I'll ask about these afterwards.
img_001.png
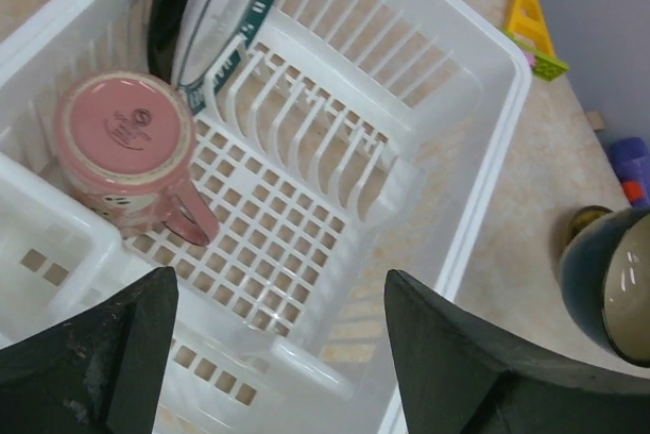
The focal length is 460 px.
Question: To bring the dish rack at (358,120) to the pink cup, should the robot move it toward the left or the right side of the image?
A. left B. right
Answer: A

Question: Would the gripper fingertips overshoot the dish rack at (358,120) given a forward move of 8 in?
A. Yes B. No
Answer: B

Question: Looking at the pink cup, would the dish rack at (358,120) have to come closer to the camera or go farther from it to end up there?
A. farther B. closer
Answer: B

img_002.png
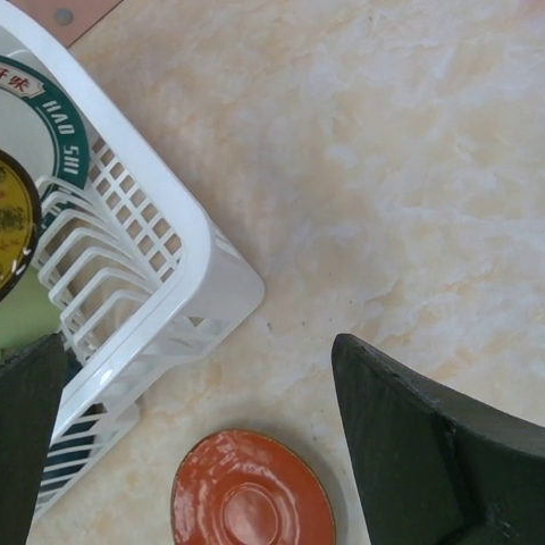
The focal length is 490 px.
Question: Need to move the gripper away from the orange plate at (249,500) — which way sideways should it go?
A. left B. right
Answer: A

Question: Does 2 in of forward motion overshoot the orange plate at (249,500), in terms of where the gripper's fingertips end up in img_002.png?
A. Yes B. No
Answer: A

